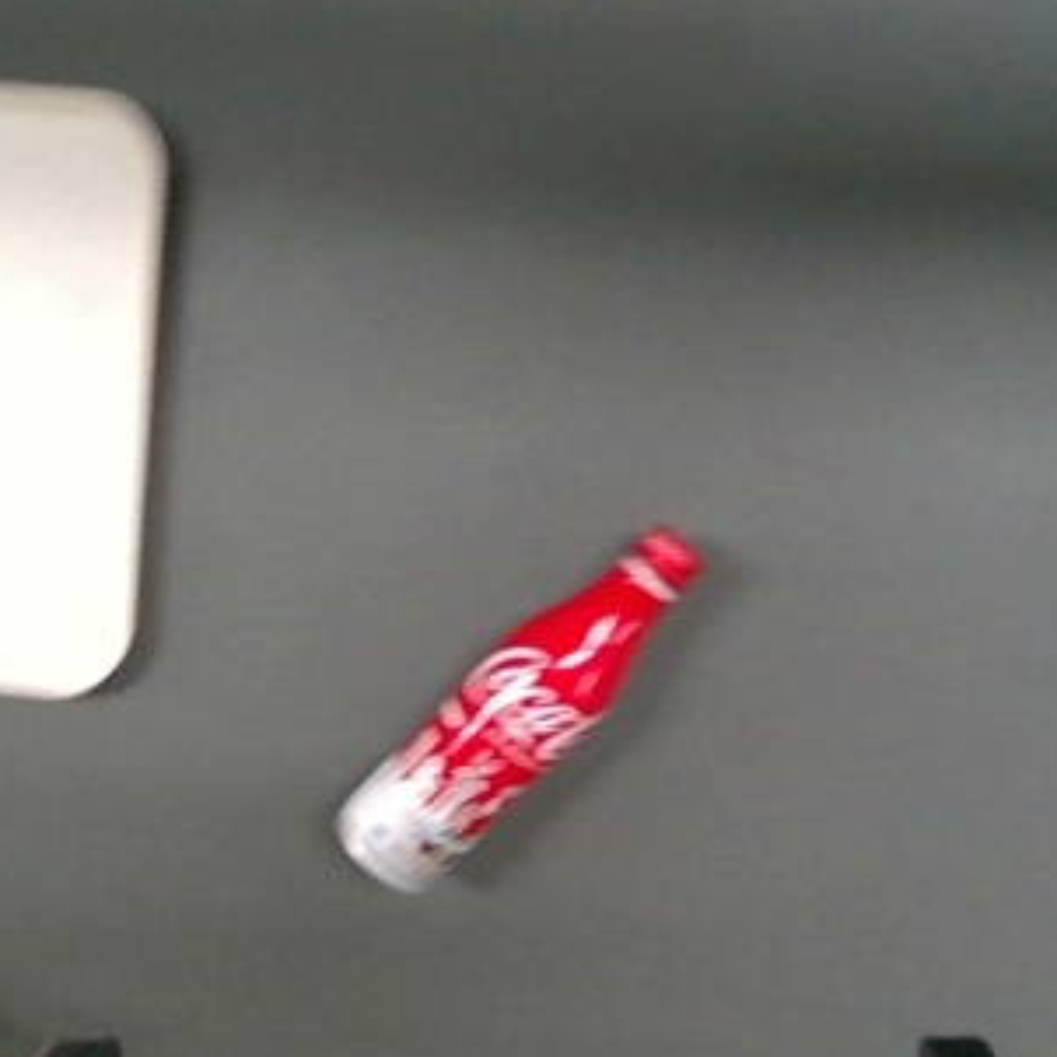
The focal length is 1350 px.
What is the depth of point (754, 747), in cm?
59.9
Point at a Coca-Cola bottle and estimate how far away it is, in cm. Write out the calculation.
Location: (547, 684)
Edge pixels: (364, 868), (688, 543)
Size in pixels = √((688 - 364)² + (868 - 543)²) = 459 px
Physical size ≈ 19.4 cm
Depth = focal length · physical size / size in pixels = 1350 · 19.4 / 459 = 57.1 cm
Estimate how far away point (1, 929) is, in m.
0.644
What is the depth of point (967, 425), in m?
0.578
